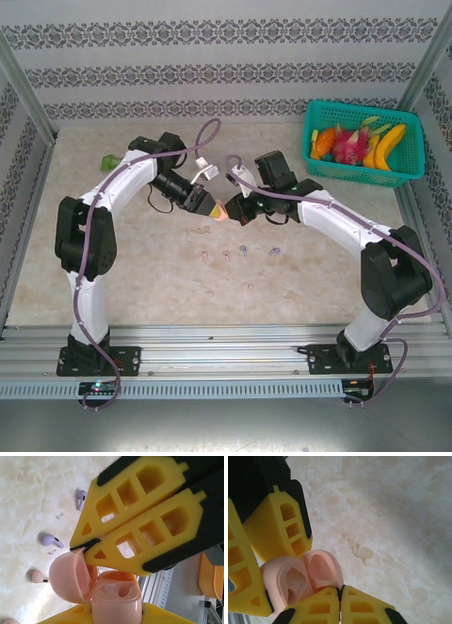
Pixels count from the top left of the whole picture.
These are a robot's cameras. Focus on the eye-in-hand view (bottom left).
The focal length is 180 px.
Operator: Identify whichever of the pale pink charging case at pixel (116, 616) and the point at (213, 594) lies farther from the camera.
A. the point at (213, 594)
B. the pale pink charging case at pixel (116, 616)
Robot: A
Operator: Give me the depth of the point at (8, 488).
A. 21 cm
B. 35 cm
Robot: A
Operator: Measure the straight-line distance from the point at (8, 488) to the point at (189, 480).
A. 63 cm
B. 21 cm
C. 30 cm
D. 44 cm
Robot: B
